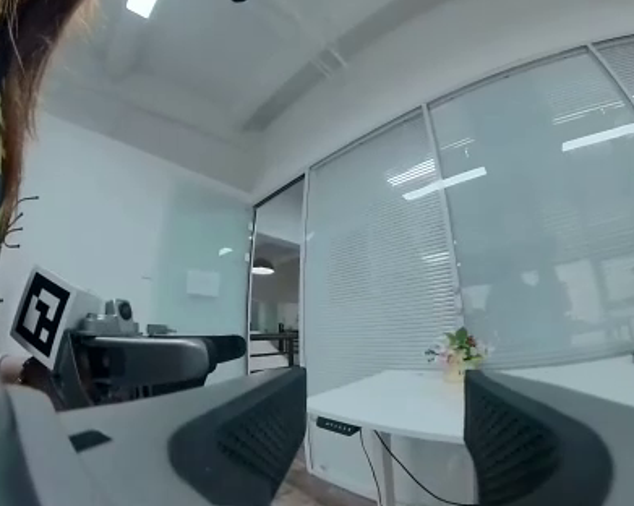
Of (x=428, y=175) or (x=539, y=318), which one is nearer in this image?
(x=539, y=318)

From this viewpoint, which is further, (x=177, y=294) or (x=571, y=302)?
(x=177, y=294)

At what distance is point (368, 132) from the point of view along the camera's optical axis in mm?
1584

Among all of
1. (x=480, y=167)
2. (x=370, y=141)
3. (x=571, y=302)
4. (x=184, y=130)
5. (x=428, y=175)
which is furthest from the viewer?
(x=184, y=130)

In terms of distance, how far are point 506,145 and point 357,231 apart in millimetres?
981

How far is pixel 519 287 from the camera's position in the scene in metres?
0.775

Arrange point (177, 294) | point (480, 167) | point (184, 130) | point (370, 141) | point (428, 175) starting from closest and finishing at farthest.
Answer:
point (480, 167)
point (428, 175)
point (370, 141)
point (177, 294)
point (184, 130)

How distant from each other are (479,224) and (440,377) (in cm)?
70.8

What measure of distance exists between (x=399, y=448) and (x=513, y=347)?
2.537 ft

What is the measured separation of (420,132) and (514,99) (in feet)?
1.905

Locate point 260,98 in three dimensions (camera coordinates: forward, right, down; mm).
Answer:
(2509, -698, -1693)

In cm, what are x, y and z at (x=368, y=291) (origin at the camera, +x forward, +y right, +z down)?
(135.1, 28.8, 21.8)

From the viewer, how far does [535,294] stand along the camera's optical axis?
721mm

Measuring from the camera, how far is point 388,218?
135.4 centimetres

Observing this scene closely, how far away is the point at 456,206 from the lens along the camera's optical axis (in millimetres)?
1056

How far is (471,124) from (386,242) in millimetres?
828

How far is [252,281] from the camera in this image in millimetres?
2424

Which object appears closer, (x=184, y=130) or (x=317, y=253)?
(x=317, y=253)

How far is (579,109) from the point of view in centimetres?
61.6

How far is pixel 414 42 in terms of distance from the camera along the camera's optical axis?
1476 millimetres

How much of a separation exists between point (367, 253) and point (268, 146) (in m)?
2.007

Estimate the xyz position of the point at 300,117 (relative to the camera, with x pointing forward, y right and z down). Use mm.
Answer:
(2382, -216, -1387)

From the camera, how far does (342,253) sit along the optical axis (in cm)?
155.9
